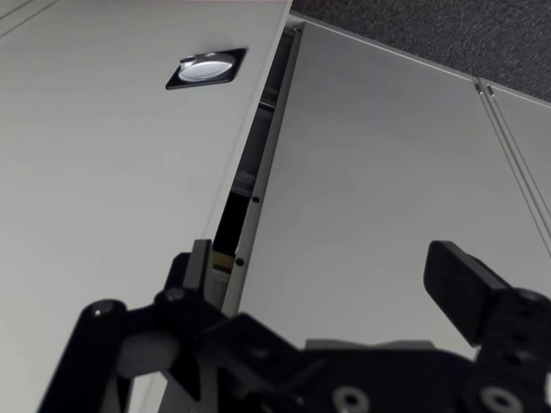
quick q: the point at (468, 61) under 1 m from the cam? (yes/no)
no
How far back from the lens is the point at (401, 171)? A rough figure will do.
0.93 m
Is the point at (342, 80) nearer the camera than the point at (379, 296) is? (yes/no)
no
